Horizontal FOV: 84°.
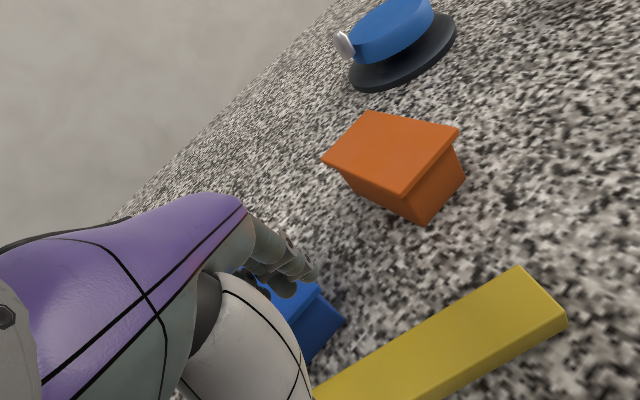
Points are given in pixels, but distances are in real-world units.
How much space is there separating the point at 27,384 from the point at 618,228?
288 mm

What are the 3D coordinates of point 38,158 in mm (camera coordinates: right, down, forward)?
(-2046, -302, 2597)

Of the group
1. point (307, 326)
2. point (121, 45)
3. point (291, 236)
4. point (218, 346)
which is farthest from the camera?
point (121, 45)

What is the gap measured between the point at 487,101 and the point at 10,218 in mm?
3340

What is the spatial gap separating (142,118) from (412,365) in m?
3.126

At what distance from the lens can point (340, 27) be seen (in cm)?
72.5

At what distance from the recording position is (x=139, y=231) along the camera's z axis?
80 millimetres

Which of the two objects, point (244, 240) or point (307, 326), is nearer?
point (244, 240)

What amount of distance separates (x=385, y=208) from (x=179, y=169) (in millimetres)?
508

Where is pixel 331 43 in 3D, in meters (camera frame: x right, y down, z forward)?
(0.022, -0.305, 0.696)

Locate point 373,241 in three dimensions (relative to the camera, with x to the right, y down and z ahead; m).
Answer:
(0.049, 0.038, 0.326)

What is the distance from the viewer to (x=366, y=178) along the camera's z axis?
0.294 metres

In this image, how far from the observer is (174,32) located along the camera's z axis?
9.148 ft

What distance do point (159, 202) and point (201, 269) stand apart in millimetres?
632

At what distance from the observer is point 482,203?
0.948 ft

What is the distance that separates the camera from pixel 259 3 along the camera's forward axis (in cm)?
304.8

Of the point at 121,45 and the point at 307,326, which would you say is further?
the point at 121,45

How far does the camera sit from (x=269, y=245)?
0.523 feet

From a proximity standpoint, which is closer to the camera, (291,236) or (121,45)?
(291,236)

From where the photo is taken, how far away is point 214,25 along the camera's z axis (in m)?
2.921

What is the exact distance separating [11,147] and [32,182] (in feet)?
0.899

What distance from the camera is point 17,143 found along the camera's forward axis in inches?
98.69

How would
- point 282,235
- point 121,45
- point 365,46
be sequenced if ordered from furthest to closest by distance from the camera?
point 121,45 > point 365,46 > point 282,235
